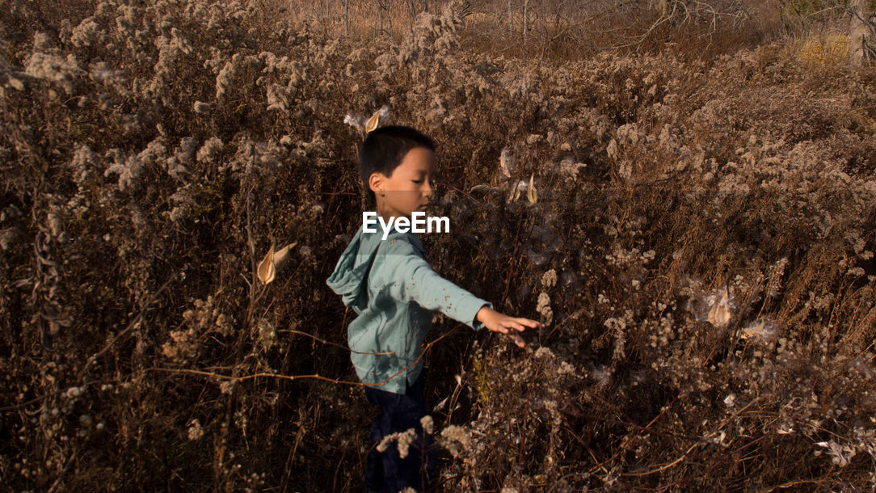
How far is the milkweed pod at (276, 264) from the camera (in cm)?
157.2
